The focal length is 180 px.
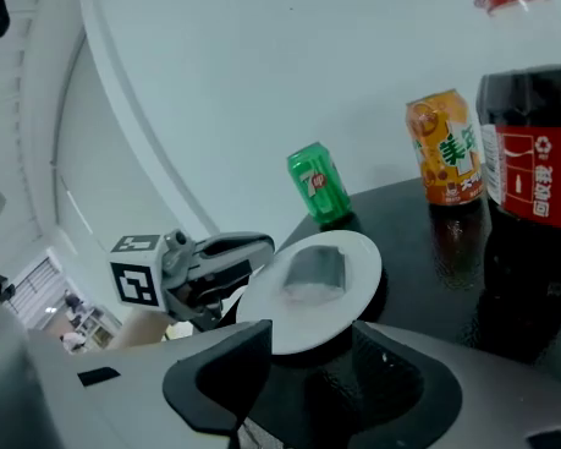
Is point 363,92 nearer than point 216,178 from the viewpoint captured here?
Yes

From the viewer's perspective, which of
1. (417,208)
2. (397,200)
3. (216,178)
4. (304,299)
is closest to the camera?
(304,299)

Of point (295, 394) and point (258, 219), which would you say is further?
point (258, 219)

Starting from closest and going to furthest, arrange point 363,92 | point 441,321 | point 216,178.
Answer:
1. point 441,321
2. point 363,92
3. point 216,178

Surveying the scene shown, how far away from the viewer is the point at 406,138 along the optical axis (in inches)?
11.55

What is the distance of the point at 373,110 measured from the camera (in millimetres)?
295

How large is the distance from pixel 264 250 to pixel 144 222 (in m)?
1.109

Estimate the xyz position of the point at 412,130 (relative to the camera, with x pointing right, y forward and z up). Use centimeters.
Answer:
(12.9, 14.7, 9.7)

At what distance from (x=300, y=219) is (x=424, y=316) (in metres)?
0.386

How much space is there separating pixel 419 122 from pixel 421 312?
0.166 m

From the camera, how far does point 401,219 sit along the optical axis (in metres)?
0.188

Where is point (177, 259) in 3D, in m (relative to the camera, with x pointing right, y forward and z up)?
(-0.121, 0.205, -0.040)

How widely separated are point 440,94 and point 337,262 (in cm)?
18.4

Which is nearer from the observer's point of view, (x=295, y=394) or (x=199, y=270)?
(x=295, y=394)

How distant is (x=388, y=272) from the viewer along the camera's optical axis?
141mm

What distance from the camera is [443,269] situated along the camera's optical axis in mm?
107

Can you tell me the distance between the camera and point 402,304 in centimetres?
10.8

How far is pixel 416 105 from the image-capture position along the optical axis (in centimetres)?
13.0

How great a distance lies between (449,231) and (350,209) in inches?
5.91

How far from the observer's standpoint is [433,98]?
0.114 meters

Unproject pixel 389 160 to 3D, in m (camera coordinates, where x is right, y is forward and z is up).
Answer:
(0.218, 0.328, 0.133)

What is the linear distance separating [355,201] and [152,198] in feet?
3.191

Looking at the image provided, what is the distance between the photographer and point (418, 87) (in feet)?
0.784
